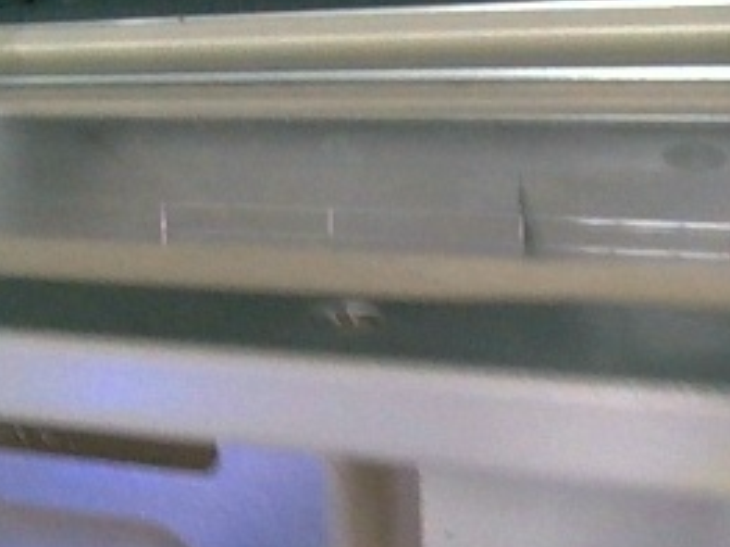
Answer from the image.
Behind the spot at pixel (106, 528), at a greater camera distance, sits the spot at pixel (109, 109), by 156mm.
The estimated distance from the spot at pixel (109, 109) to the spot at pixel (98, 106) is 3mm.
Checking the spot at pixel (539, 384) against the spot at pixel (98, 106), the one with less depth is the spot at pixel (539, 384).
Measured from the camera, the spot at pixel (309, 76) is 248mm away.
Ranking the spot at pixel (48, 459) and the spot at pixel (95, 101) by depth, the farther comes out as the spot at pixel (95, 101).
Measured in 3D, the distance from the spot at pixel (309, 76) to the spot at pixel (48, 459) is 147mm.
